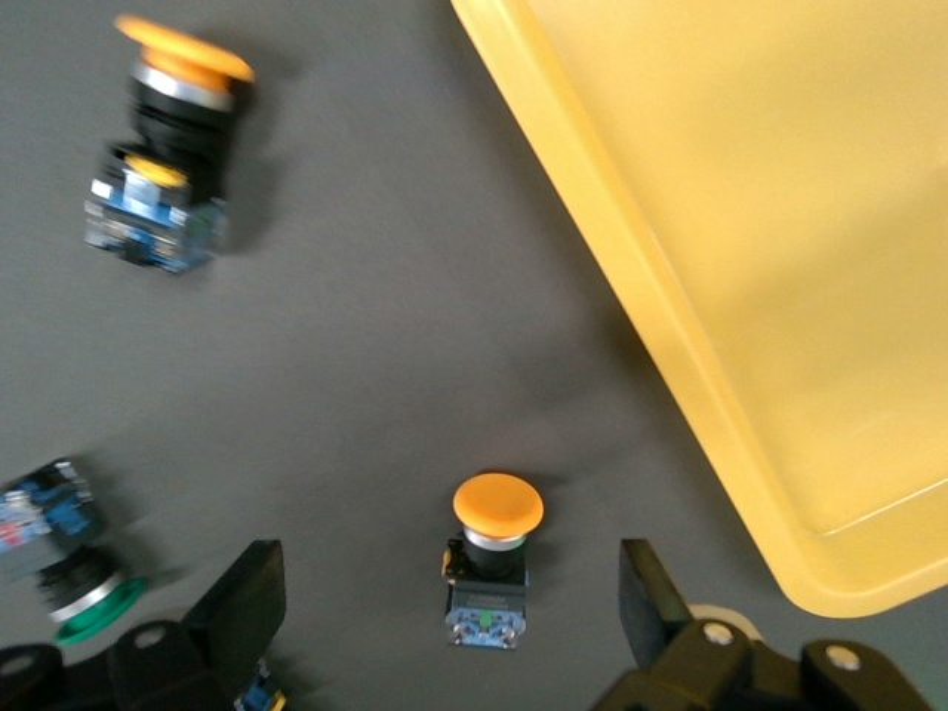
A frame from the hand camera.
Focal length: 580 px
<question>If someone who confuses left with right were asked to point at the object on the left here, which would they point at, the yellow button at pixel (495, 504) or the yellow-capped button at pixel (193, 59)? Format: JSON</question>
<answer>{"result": "the yellow button"}</answer>
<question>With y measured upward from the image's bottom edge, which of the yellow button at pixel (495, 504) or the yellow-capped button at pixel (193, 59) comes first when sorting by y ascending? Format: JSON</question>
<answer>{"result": "the yellow button"}</answer>
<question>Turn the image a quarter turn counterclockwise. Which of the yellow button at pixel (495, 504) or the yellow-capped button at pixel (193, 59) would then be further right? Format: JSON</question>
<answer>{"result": "the yellow button"}</answer>
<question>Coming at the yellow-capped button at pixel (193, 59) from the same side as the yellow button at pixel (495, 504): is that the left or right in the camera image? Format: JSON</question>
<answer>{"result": "right"}</answer>
